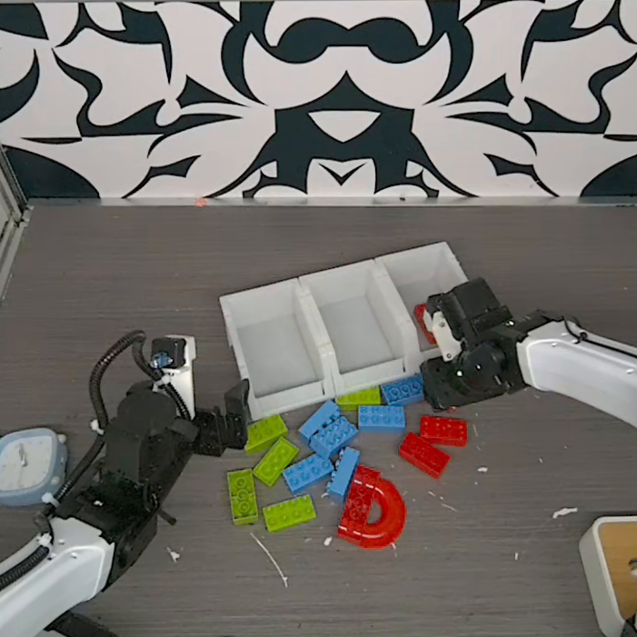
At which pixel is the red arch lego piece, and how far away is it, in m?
(373, 513), 0.885 m
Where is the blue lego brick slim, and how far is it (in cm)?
(346, 459), 90.6 cm
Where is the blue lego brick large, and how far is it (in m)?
(328, 430), 0.931 m
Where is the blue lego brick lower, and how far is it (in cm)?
(302, 474), 90.4 cm
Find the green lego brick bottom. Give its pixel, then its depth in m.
(301, 510), 0.881 m
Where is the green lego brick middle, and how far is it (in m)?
(283, 452), 0.939 m
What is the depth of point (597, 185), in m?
1.26
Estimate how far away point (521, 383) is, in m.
0.71
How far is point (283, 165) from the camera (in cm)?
123.3
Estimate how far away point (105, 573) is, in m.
0.61
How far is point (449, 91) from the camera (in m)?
1.12
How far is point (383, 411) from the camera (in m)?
0.97
